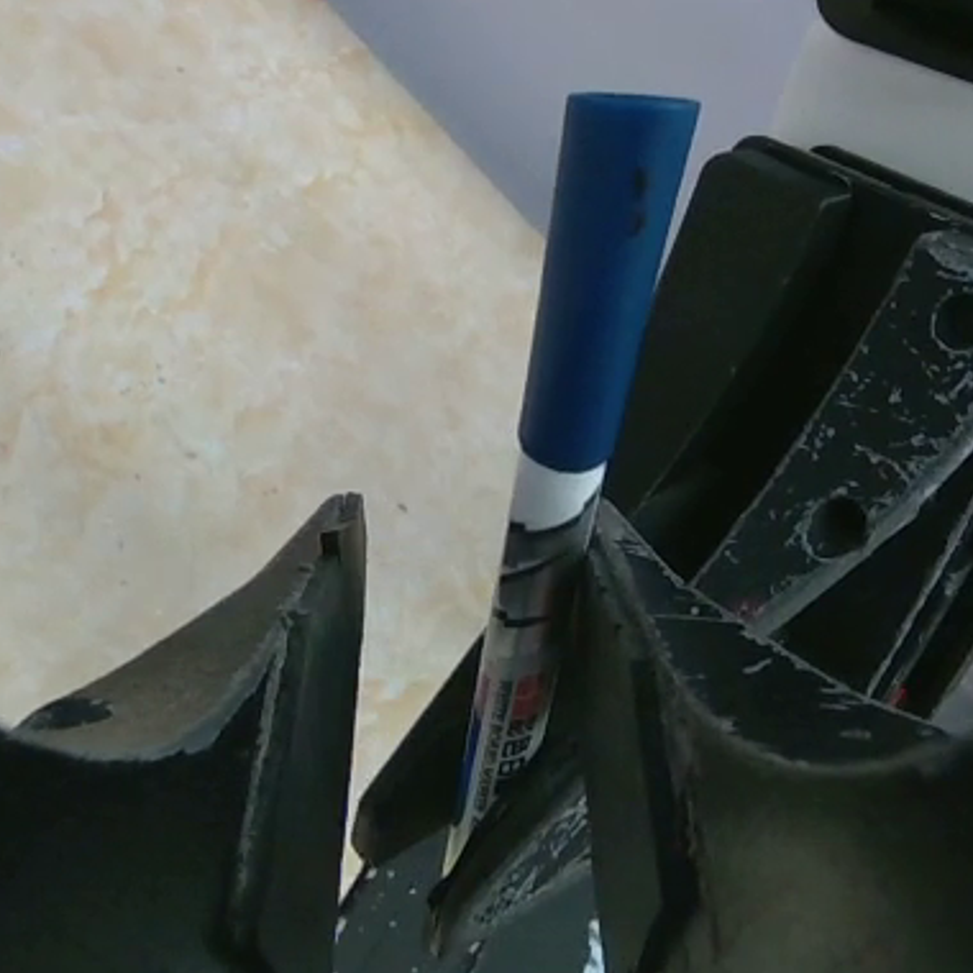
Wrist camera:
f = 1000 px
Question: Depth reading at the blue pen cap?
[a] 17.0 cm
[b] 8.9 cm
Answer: [b] 8.9 cm

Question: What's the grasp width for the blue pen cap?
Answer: 1.1 cm

